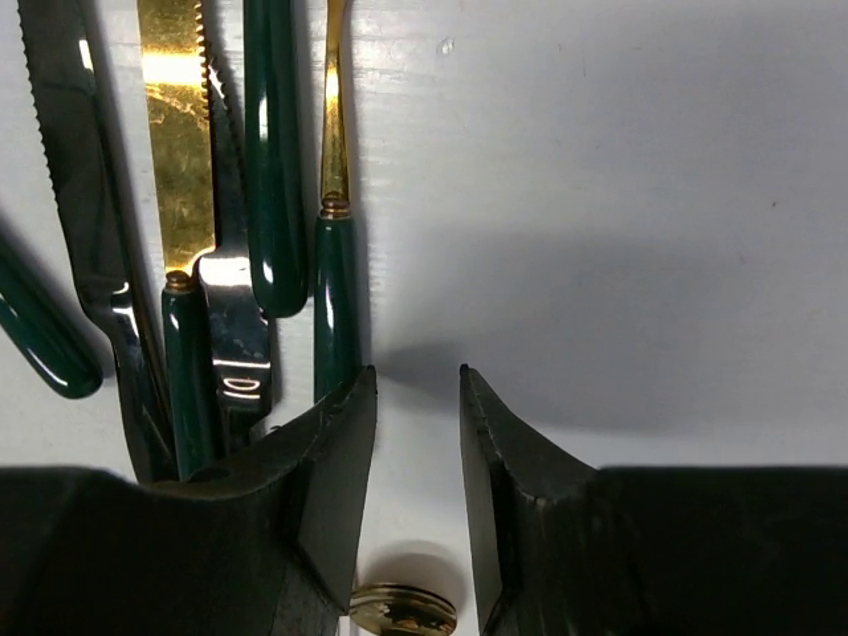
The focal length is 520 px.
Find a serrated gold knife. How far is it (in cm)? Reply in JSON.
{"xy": [175, 66], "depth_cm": 12.3}
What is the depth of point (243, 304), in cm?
14.7
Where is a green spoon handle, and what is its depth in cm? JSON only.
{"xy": [337, 308], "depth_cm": 14.0}
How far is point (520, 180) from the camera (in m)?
0.130
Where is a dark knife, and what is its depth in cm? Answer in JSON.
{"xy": [66, 93], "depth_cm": 12.9}
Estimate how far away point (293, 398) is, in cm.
16.2
